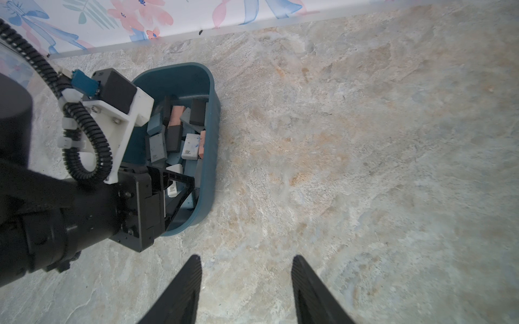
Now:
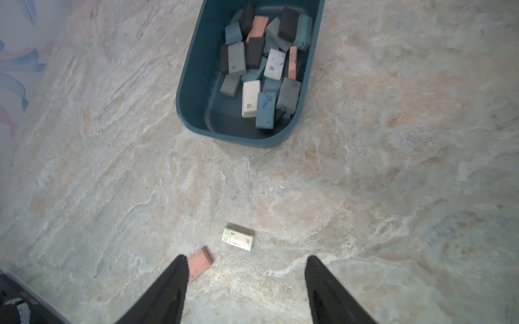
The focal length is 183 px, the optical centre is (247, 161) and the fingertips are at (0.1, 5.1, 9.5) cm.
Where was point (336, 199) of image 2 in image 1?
[260, 263]
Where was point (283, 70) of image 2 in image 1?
[197, 152]
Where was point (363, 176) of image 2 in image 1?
[279, 236]
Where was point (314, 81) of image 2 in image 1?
[228, 154]
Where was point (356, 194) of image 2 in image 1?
[275, 255]
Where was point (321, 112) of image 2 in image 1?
[237, 181]
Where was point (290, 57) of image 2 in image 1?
[200, 141]
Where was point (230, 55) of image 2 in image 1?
[151, 146]
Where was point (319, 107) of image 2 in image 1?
[235, 177]
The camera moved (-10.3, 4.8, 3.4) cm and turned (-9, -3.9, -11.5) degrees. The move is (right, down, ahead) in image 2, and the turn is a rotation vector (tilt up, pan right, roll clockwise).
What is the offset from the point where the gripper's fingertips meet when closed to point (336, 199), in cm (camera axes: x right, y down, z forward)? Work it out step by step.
Match in image 1: (260, 263)
Lens distortion: small
Without the rotation = (260, 263) rotated by (9, 3.9, 11.5) degrees = (255, 230)
Disparity in x = 255 − 336 = -81 px
Pixels from centre = 255 − 247 = 8 px
Depth = (focal length × move right − pixels from centre × move ahead) ÷ disparity = (183 × (-10.3) − 8 × 3.4) ÷ (-81) = (-1884.9 − 27.2) ÷ (-81) = -1912.1 ÷ (-81) = 23.6 cm
Right of the camera ≈ 11.6 cm
Down from the camera ≈ 4.6 cm
From the fingertips = (right, down, depth) − fingertips = (11.6, 4.6, 23.6) − (0.1, 5.1, 9.5) = (11.5, -0.5, 14.1) cm
Between the fingers? no
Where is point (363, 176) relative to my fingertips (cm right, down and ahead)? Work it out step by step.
Match in image 1: (279, 236)
Lens distortion: small
Without the rotation = (279, 236) rotated by (9, 3.9, 11.5) degrees = (278, 211)
Disparity in x = 278 − 363 = -85 px
Pixels from centre = 278 − 247 = 31 px
Depth = (focal length × move right − pixels from centre × move ahead) ÷ disparity = (183 × (-10.3) − 31 × 3.4) ÷ (-85) = (-1884.9 − 105.4) ÷ (-85) = -1990.3 ÷ (-85) = 23.4 cm
Right of the camera ≈ 15.0 cm
Down from the camera ≈ 1.8 cm
From the fingertips = (right, down, depth) − fingertips = (15.0, 1.8, 23.4) − (0.1, 5.1, 9.5) = (14.9, -3.3, 13.9) cm
Between the fingers? no
